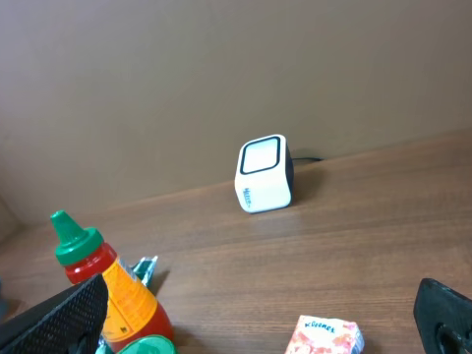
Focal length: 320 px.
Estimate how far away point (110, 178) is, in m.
0.793
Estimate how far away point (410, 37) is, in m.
0.499
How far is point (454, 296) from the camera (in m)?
0.078
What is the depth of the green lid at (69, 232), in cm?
28.3
